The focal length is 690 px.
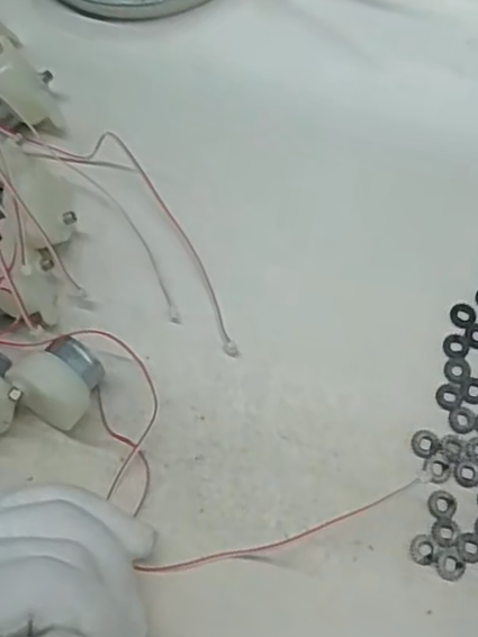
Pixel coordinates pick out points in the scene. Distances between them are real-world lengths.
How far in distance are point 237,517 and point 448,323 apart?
0.12 m

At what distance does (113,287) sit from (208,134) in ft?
0.28

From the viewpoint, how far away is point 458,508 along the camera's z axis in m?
0.26

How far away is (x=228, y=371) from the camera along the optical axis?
285mm

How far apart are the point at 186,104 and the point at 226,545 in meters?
0.20

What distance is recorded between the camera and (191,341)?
0.29 meters

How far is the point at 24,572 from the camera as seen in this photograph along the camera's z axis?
0.20 m

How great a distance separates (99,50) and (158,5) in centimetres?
3.9

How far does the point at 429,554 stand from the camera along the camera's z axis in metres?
0.25

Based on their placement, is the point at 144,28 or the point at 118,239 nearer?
the point at 118,239

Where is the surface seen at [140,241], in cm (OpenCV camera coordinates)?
(-4.3, -3.4, 30.6)

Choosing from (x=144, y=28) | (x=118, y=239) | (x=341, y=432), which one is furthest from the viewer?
(x=144, y=28)

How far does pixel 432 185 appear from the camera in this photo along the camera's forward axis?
30.5cm

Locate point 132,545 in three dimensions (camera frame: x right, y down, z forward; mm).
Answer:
(-38, 82, 252)

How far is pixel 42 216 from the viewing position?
287mm

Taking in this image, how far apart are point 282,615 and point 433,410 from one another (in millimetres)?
96

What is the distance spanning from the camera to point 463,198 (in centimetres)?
30.2

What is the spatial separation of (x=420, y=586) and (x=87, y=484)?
0.431 feet

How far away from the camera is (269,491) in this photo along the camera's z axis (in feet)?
0.88

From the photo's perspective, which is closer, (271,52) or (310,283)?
(310,283)

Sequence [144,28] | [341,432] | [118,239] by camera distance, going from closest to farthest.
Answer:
1. [341,432]
2. [118,239]
3. [144,28]

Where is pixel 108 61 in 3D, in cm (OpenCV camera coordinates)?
(-6.3, -12.5, 33.9)

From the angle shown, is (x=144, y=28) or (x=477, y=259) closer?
(x=477, y=259)
